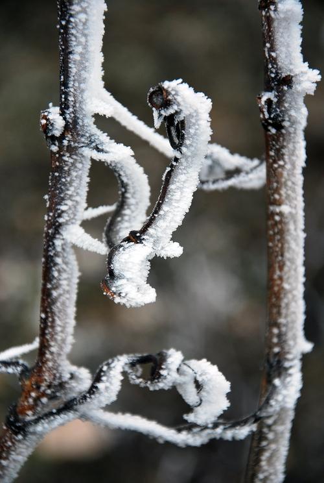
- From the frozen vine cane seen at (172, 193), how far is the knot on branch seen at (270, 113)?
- approx. 32 mm
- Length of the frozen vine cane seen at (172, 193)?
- approx. 48 mm
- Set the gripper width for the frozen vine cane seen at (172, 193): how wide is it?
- approx. 6 mm
